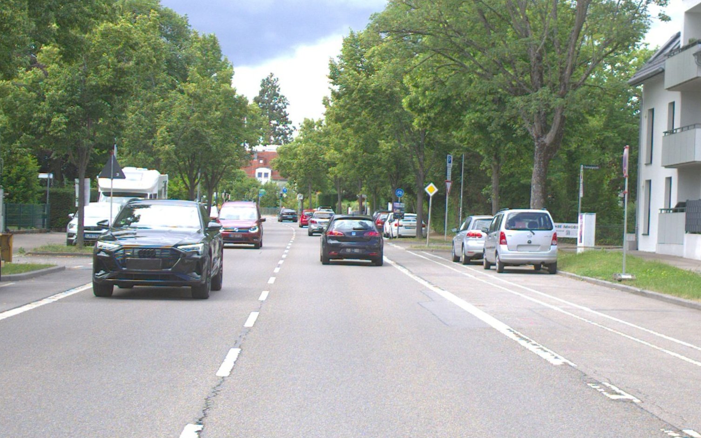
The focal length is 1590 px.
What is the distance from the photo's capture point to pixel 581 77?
53.5 m

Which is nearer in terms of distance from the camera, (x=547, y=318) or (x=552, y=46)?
(x=547, y=318)

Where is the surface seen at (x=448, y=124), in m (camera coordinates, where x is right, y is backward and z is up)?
(4.04, -66.16, 3.86)

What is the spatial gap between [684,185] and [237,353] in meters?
45.9

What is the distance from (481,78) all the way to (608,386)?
4878cm

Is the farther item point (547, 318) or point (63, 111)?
point (63, 111)

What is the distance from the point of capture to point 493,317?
23655mm

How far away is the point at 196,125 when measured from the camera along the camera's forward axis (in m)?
72.2

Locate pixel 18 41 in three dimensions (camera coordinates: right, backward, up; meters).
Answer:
(-7.44, -35.81, 3.97)

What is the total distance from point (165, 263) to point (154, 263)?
0.17m

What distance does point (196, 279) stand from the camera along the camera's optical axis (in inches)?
1051

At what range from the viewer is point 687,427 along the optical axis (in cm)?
1188

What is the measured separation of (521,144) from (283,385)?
48.5m

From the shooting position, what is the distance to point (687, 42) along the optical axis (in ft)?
209

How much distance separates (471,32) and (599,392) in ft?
132

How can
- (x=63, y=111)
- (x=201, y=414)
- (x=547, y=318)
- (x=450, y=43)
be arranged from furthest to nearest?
(x=450, y=43)
(x=63, y=111)
(x=547, y=318)
(x=201, y=414)

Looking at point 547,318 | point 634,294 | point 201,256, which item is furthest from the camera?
point 634,294

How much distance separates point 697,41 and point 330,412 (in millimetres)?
48763

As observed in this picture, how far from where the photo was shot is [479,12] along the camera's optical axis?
2324 inches

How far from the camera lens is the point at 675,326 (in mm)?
22880

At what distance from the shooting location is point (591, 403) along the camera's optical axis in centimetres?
1320

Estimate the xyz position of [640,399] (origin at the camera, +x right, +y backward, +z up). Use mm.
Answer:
(2468, -13574, -1527)
